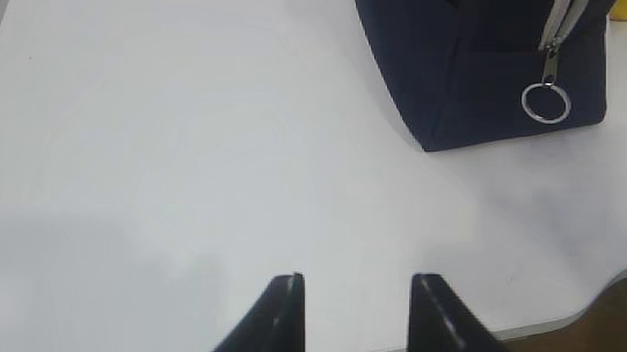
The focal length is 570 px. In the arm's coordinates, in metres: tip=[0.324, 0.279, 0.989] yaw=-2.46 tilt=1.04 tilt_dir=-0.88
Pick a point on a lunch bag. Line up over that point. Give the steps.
Lunch bag: at (486, 23)
Going straight down, the gripper lands: below the picture
Error right in the picture ≈ 0.072 m
Error up in the picture ≈ 0.219 m
Picture right, in the arm's axes = (cos(yaw), sin(yaw)) = (cos(-2.46), sin(-2.46)) = (-0.777, -0.630)
Picture up, in the arm's axes = (-sin(yaw), cos(yaw)) = (0.630, -0.777)
Move = error right × picture right + error up × picture up = 0.072 × (-0.777, -0.630) + 0.219 × (0.630, -0.777) = (0.082, -0.216) m
New position = tip + move = (0.324, 0.279) + (0.082, -0.216) = (0.406, 0.063) m
Distance to move = √(0.082² + (-0.216)²) = 0.231 m
Lined up already (within 0.02 m)? 0.231 ≥ 0.02, so no
